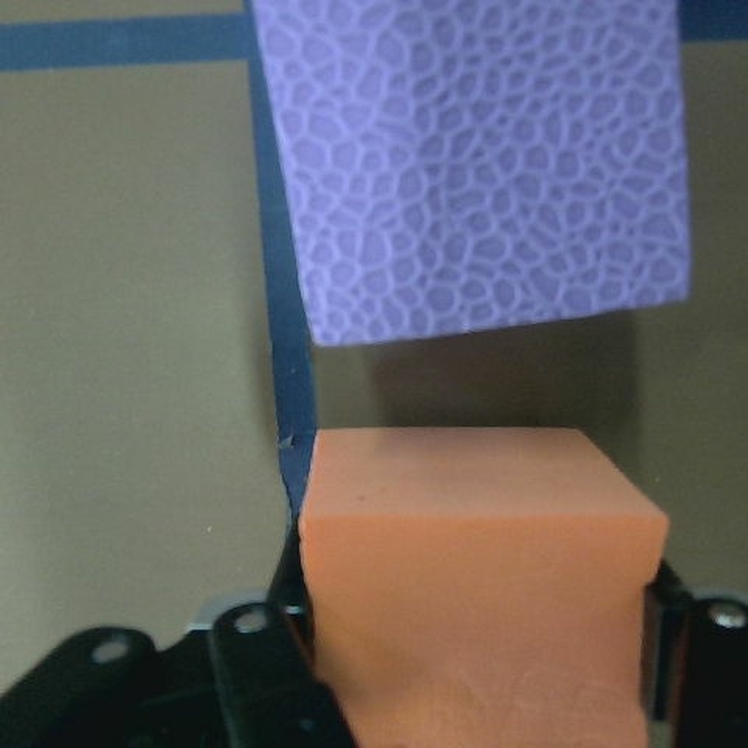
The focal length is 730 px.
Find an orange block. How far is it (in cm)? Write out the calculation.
Position in the image: (480, 561)
Endpoints: (309, 588), (642, 588)
Apparent size = 642 − 309 = 333 px
Physical size ≈ 5.5 cm
Depth = focal length × physical size / apparent size = 730 × 5.5 / 333 = 12.1 cm
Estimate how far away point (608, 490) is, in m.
0.13
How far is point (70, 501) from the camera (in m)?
0.18
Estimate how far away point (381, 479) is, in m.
0.13
